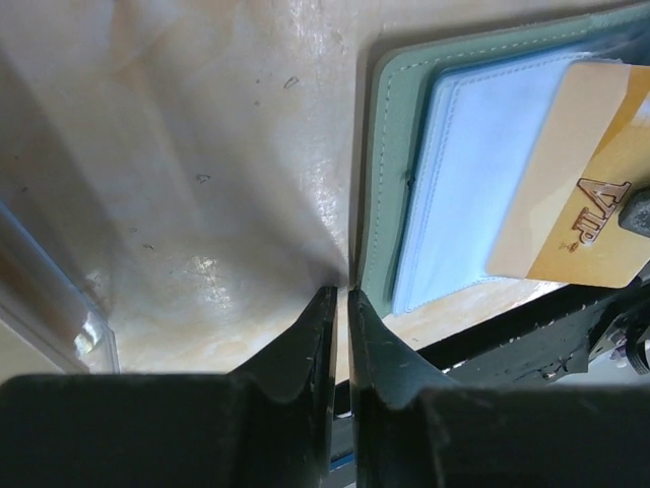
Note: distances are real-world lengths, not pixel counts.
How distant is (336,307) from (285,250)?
0.098 ft

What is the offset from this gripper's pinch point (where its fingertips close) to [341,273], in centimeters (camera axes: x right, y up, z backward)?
(0.1, 0.9, 0.4)

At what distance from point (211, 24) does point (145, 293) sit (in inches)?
2.78

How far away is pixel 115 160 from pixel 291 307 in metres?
0.077

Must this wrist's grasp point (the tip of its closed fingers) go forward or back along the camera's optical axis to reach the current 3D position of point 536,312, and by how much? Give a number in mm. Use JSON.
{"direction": "forward", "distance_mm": 108}

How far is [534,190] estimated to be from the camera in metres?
0.138

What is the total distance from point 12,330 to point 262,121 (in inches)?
2.86

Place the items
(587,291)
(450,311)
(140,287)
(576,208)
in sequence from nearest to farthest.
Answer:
(140,287) < (576,208) < (450,311) < (587,291)

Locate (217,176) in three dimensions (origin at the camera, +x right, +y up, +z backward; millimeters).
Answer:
(-24, 15, -101)

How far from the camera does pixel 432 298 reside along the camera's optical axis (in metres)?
0.172

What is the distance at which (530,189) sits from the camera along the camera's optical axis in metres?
0.137

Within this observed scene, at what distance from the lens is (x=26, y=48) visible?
70mm

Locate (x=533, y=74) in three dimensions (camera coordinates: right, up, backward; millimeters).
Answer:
(53, 43, -108)

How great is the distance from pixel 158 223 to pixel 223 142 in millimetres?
25

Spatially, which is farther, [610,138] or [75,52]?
[610,138]

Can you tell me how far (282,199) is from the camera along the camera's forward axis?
11.3 centimetres

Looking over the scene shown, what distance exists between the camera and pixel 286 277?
0.444ft

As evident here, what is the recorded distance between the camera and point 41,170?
8.5 cm

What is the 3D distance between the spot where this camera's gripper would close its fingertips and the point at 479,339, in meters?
0.135

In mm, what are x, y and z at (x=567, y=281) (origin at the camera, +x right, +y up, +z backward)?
(94, -14, -167)

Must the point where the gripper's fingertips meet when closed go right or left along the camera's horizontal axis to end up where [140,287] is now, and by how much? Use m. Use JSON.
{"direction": "left", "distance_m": 0.053}

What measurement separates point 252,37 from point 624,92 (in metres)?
0.099

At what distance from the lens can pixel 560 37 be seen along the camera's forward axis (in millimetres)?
107

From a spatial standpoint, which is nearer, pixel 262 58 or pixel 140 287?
pixel 262 58

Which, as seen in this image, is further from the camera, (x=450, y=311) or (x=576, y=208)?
(x=450, y=311)

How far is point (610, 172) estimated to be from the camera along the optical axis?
130mm

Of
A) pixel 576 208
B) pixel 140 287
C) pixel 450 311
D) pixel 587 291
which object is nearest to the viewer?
pixel 140 287
